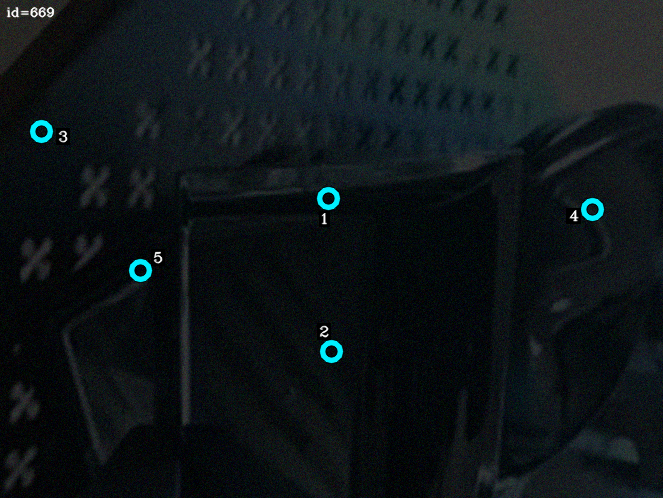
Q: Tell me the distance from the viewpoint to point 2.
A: Maybe 13.2 centimetres.
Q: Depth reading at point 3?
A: I'd estimate 13.6 centimetres.
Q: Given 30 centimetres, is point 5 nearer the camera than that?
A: yes
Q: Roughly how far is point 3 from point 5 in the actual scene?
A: Close to 3.0 centimetres.
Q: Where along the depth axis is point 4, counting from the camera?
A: Roughly 25.6 centimetres from the viewpoint.
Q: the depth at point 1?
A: I'd say 12.9 centimetres.
